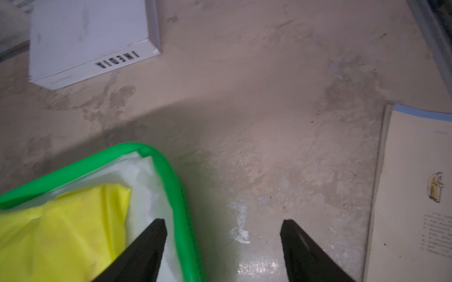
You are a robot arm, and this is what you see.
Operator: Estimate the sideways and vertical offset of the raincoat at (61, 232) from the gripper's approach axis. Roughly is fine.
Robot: Left: 17 centimetres, down: 7 centimetres
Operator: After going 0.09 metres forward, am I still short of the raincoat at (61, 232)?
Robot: Nope
